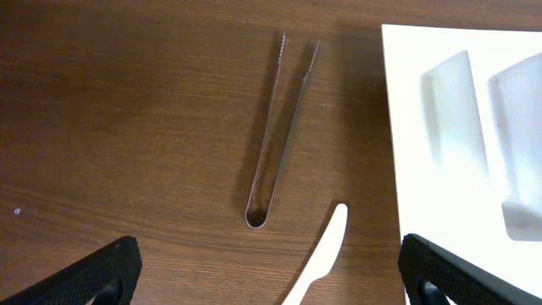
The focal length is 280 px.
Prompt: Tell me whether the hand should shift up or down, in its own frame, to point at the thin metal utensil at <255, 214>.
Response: down

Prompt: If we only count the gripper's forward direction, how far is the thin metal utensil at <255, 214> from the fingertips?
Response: about 15.7cm

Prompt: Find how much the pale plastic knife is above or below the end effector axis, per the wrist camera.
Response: down 15.2cm

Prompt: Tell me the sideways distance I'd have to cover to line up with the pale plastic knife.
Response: right 4.5cm

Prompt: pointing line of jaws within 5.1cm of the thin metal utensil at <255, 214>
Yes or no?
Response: no

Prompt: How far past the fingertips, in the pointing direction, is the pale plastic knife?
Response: about 12.3cm

